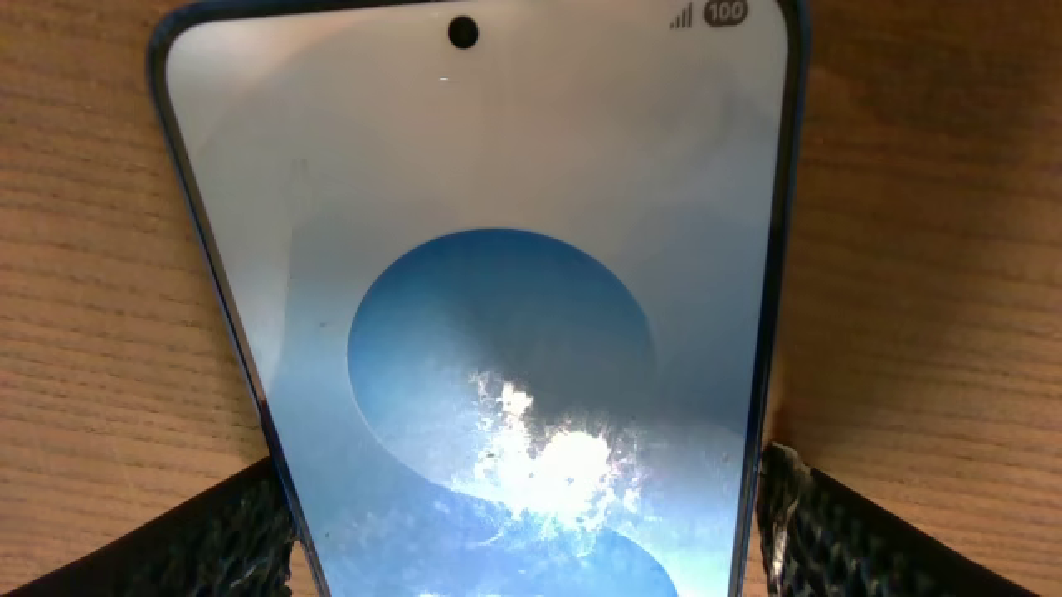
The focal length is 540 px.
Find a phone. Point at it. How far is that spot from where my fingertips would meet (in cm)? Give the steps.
Where the fingertips would meet: at (529, 490), depth: about 9.5 cm
Phone: at (485, 173), depth: about 7.0 cm
Forward = object depth - fingertip depth = 7.0 - 9.5 = -2.5 cm
Right of the fingertips: about -0.5 cm
Down from the fingertips: about -5.0 cm
Total distance = sqrt(forward^2 + right^2 + down^2) = sqrt((-2.5)^2 + (-0.5)^2 + (-5.0)^2) = 5.6 cm
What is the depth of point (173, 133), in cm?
7.0
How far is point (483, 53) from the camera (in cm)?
6.5
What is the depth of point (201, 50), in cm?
6.6
